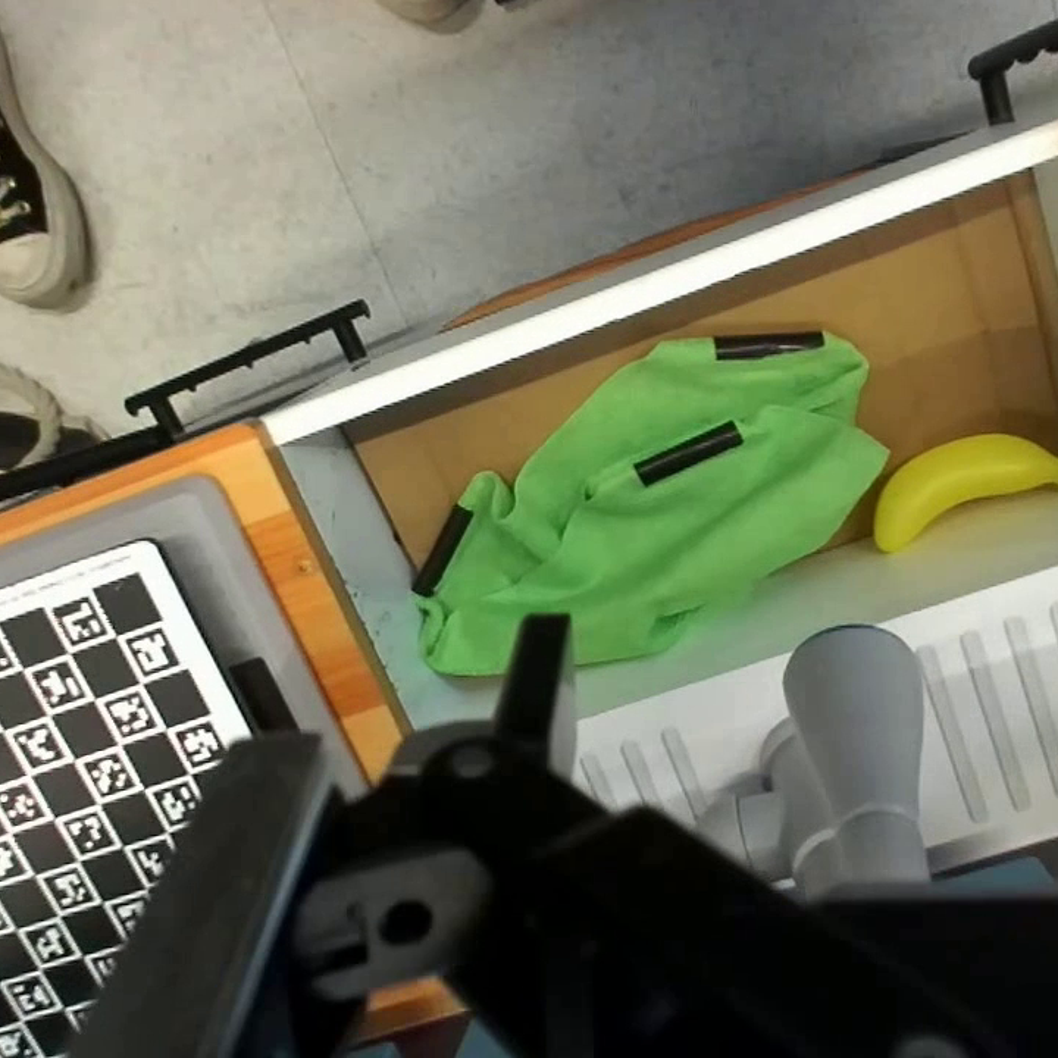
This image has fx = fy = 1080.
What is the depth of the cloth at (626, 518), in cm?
51.8
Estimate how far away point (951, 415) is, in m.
0.51
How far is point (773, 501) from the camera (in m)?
0.48
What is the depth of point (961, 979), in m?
0.08
